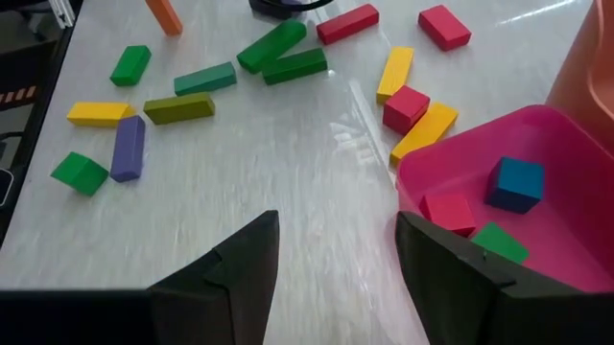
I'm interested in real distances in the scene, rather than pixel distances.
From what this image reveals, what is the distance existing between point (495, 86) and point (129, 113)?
40.1 centimetres

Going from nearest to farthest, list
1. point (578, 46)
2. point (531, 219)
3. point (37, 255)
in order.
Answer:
point (578, 46) < point (531, 219) < point (37, 255)

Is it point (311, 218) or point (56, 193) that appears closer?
point (311, 218)

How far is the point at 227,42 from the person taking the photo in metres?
0.42

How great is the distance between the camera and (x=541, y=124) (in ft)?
0.76

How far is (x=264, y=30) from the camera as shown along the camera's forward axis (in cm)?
42.0

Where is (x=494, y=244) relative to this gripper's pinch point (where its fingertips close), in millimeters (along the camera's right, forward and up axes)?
(118, 105, -30)

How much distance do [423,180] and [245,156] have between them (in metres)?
0.17

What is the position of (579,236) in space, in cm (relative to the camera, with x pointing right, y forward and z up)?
(20.4, 23.4, -4.7)

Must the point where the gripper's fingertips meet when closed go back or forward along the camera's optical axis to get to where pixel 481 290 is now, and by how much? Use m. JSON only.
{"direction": "back", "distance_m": 0.046}

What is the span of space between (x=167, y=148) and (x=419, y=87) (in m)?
0.28

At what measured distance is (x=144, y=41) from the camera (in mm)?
450

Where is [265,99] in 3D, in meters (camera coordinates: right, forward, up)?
(-0.047, 0.357, 0.084)

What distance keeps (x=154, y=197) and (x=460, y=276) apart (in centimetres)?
30.6

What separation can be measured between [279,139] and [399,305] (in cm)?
18.8

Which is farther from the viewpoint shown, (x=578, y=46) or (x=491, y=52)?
(x=491, y=52)

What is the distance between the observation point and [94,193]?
12.89 inches

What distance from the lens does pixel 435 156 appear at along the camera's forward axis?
0.23 metres

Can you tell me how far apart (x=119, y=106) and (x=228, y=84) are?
0.13m

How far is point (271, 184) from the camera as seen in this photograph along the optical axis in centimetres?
30.0

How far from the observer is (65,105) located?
407mm

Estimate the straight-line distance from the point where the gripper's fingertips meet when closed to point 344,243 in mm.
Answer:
159

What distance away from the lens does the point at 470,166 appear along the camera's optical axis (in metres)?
0.26

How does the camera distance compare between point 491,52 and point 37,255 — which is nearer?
point 37,255

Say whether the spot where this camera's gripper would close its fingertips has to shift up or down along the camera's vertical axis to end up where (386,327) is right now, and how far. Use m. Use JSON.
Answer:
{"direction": "down", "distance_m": 0.092}

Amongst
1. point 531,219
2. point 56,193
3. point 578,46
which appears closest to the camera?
point 578,46

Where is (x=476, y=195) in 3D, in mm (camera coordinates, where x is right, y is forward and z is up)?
(142, 263, -18)
